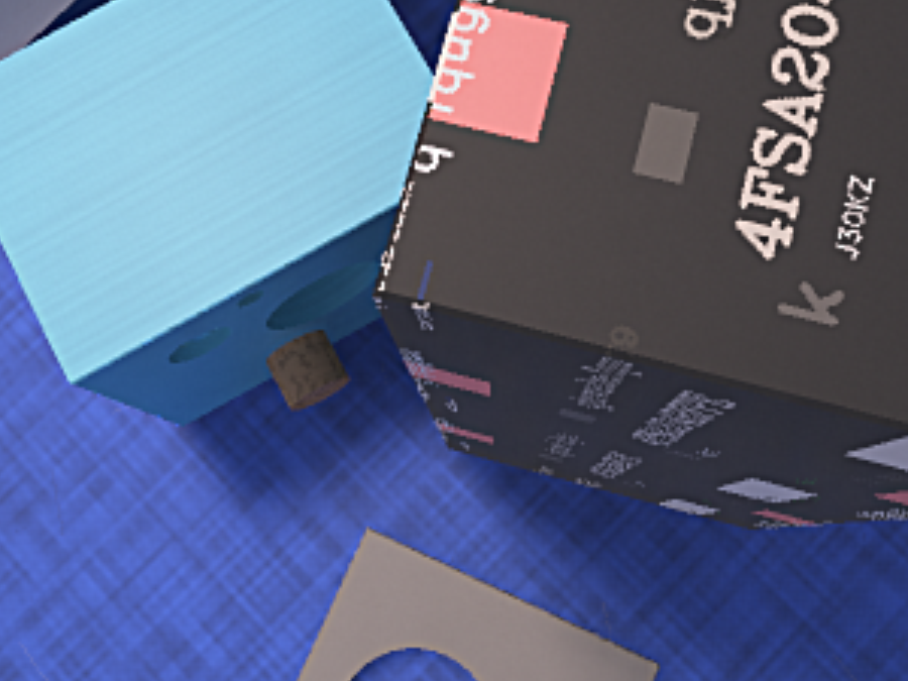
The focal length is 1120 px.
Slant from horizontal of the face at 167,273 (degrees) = 0°
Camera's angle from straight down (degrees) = 11°
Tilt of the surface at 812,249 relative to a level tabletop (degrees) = 0°
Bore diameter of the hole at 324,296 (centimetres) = 3.3 cm
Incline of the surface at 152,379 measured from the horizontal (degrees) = 90°
